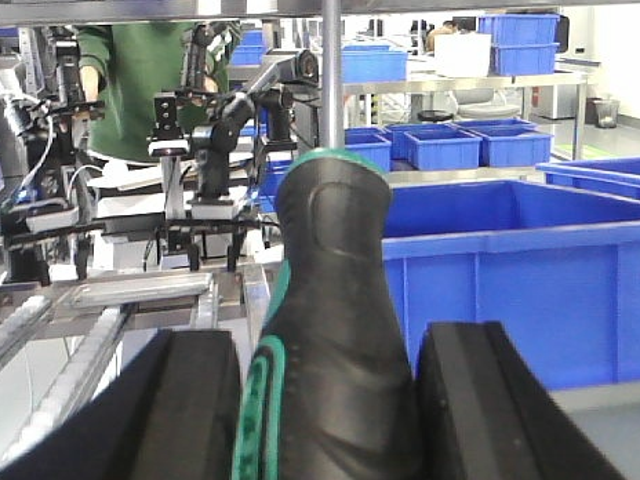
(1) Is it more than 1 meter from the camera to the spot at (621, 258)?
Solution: no
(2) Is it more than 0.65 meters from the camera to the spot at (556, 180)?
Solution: yes
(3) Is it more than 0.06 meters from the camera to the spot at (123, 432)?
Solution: yes
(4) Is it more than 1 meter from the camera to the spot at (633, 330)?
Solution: no
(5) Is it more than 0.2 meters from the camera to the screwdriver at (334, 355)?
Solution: no
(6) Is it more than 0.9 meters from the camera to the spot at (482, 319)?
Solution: no
